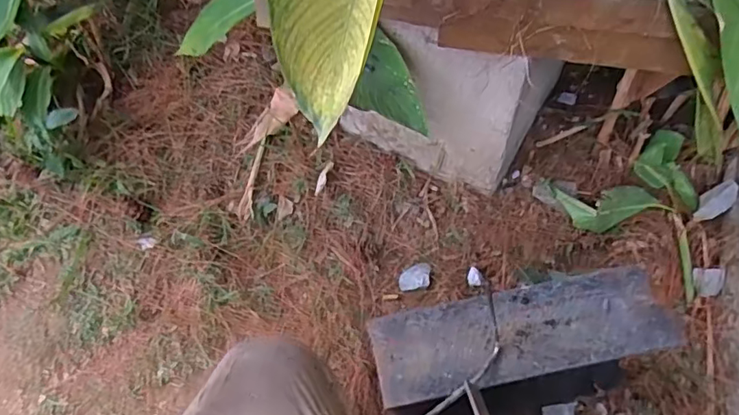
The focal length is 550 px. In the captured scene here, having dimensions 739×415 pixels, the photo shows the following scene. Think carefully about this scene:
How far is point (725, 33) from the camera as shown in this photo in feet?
1.748

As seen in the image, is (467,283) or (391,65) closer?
(391,65)

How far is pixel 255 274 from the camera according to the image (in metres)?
0.846

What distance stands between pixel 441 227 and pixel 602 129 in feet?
1.026

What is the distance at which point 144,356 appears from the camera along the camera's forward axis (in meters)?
0.790

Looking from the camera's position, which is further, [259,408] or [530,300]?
[530,300]

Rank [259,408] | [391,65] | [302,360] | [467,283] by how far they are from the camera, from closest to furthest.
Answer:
[259,408] → [302,360] → [391,65] → [467,283]

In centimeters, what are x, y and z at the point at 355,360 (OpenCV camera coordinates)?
(-2.0, 21.9, 78.3)

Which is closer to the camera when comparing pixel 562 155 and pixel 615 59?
pixel 615 59

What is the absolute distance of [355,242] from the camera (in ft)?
2.833

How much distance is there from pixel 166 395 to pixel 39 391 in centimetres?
17.9

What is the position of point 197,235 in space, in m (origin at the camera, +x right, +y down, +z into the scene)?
(-0.272, 0.044, 0.863)

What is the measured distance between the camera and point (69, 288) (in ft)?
2.775

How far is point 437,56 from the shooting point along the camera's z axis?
744mm

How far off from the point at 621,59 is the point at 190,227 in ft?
2.170

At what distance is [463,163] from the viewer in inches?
34.24

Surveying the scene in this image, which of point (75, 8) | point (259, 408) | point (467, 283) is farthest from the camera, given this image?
point (75, 8)

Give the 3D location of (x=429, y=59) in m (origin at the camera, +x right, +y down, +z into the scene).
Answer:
(0.082, -0.204, 0.750)

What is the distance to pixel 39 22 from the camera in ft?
2.932

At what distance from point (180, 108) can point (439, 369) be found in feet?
2.178

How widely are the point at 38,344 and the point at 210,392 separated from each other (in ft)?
1.427

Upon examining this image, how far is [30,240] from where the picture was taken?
89.2cm

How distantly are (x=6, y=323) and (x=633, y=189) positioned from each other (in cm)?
97.6
